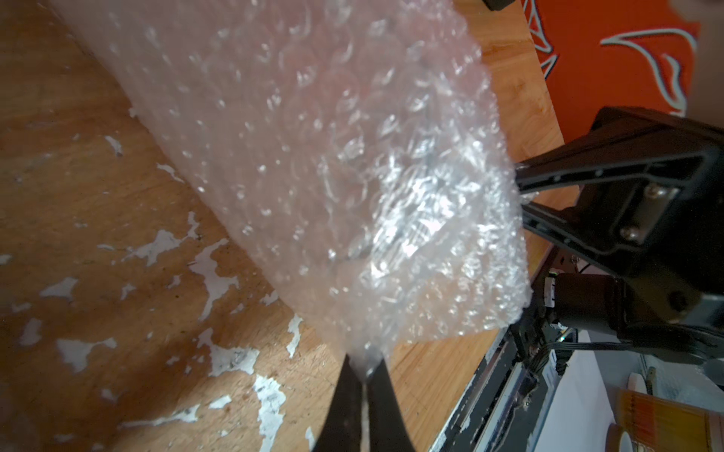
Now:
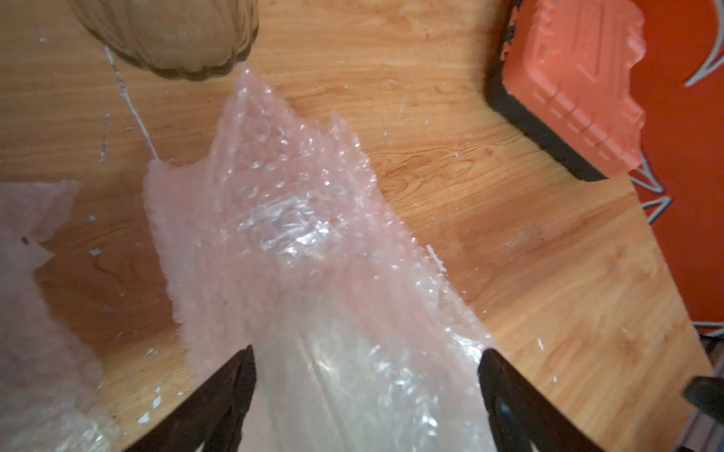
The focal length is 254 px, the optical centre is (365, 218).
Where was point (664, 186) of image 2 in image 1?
[552, 45]
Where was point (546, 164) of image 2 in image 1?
out of view
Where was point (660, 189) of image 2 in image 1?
[549, 49]
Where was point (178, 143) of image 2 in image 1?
out of view
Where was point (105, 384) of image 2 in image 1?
out of view
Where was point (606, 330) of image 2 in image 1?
[512, 144]
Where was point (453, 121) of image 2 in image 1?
out of view
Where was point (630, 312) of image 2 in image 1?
[528, 135]
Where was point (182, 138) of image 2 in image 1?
out of view
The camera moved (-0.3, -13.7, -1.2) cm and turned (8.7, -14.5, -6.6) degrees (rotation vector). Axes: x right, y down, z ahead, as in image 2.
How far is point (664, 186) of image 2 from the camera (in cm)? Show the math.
Match in image 1: (552, 45)
Lens distortion: small, but non-square pixels can throw off triangulation
Depth ≈ 40.8 cm
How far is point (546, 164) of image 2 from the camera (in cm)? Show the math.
Match in image 1: out of view, so can't triangulate
Depth ≈ 30.6 cm
